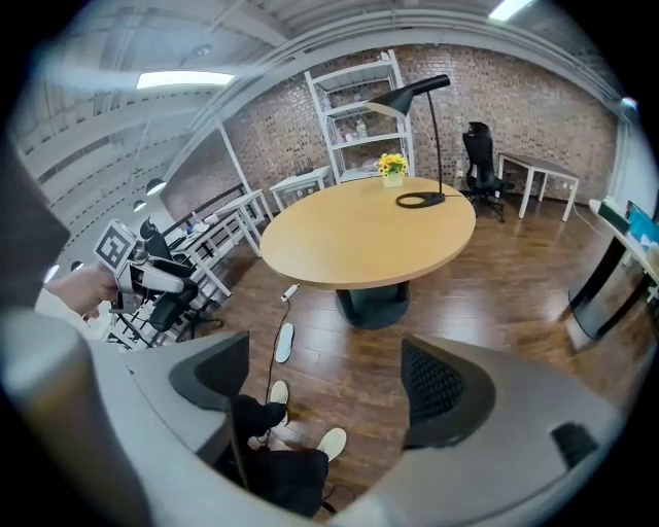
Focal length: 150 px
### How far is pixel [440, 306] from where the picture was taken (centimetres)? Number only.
99

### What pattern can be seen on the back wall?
Brickwork

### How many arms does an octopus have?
An octopus has eight arms.

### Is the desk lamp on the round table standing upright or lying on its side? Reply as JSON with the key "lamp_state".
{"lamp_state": "upright"}

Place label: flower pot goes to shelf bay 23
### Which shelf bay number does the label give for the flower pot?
Shelf bay 23

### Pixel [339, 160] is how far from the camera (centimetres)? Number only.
247

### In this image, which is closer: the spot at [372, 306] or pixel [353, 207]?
pixel [353, 207]

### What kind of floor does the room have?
Brown wooden floor

